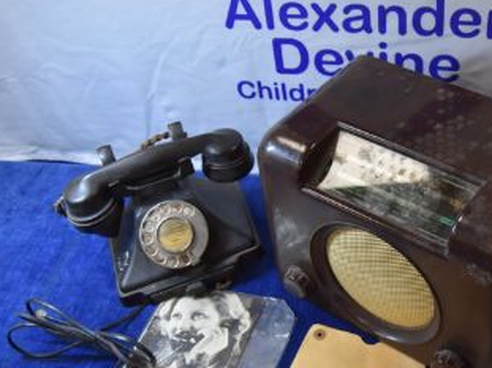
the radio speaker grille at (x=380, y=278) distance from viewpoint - 40 inches
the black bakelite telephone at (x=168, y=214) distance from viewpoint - 44 inches
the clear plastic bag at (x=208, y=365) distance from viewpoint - 43 inches
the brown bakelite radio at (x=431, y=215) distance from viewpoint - 36 inches
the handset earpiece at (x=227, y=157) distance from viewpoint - 43 inches
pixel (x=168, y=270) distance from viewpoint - 44 inches
